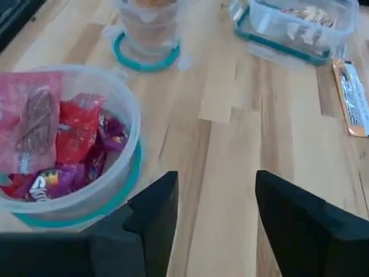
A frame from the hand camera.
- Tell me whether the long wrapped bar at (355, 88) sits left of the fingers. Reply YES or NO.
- NO
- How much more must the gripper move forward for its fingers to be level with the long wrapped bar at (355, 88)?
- 31.3 cm
